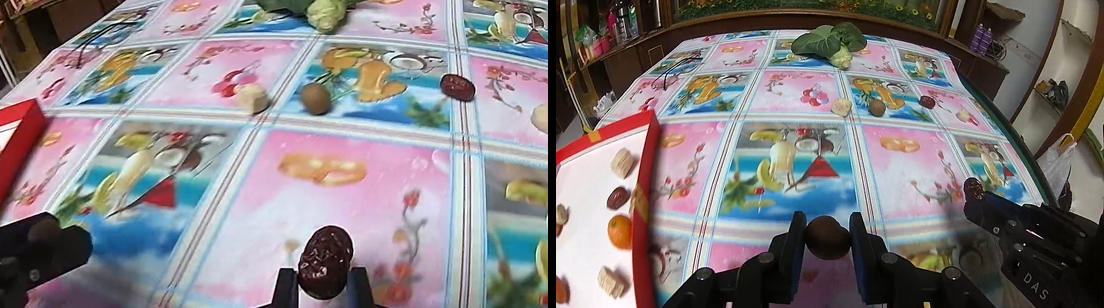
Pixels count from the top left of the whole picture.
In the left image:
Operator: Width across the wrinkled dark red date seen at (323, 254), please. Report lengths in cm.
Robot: 1.7 cm
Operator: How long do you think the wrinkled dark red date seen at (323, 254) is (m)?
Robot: 0.027 m
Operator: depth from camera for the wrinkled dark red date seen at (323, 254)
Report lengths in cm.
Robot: 12.1 cm
